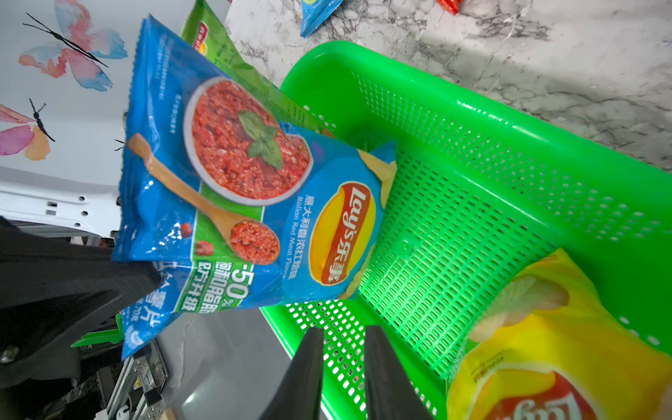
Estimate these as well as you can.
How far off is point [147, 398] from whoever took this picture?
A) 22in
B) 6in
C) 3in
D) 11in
A)
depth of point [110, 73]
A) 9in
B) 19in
B)
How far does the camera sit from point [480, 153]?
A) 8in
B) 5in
A)
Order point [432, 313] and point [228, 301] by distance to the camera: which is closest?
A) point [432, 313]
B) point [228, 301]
B)
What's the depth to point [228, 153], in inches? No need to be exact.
5in
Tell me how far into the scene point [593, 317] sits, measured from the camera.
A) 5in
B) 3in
A)
